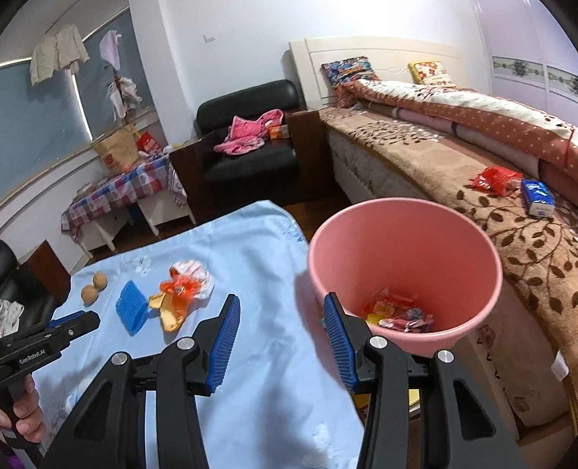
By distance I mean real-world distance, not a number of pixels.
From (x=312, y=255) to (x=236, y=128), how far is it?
1.425 metres

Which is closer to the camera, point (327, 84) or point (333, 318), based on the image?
point (333, 318)

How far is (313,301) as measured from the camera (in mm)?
250

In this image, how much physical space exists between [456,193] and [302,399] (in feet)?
1.324

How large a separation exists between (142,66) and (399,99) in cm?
202.3

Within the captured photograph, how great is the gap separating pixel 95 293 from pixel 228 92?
5.990 feet

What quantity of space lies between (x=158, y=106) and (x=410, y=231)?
6.750 ft

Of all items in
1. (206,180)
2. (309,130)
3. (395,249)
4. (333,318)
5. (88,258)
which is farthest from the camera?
(88,258)

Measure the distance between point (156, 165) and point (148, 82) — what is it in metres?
0.923

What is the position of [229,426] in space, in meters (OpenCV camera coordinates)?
(-0.049, 0.161, 0.141)

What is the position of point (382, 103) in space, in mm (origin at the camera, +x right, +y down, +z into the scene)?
(468, -660, 967)

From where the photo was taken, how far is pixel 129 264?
14.59 inches

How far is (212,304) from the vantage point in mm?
272

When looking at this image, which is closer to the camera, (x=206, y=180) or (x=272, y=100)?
(x=206, y=180)

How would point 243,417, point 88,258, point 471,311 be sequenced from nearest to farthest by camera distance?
point 243,417
point 471,311
point 88,258

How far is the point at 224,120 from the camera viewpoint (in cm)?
155.0

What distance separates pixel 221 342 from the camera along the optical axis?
83mm

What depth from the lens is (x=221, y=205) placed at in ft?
4.600

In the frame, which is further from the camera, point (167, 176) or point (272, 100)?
point (272, 100)

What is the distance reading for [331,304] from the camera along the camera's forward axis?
107 millimetres

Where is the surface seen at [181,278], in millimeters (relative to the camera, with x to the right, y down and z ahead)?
(-125, 51, 248)

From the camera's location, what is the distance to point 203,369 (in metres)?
0.065

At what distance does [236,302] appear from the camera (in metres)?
0.117
